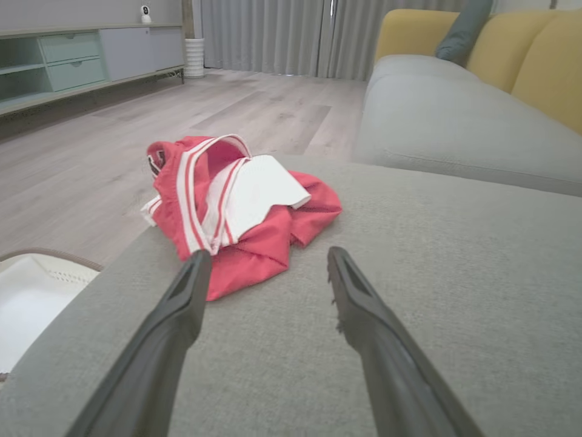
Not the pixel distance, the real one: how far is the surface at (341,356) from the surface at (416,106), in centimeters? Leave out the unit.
83.5
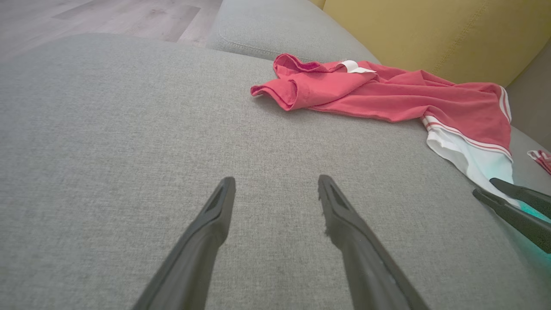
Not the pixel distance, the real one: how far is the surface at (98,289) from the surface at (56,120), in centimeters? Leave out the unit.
15.2
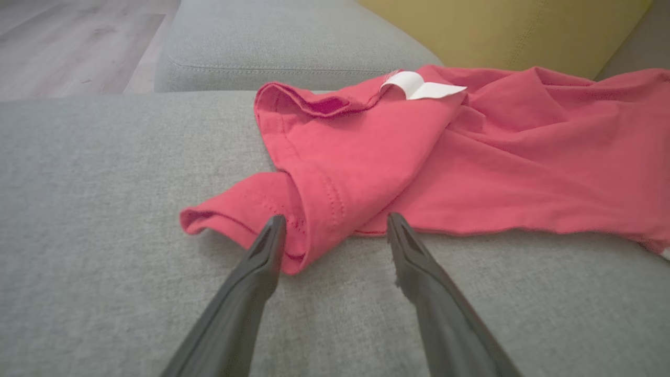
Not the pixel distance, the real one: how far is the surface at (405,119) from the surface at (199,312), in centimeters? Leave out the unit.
15.1
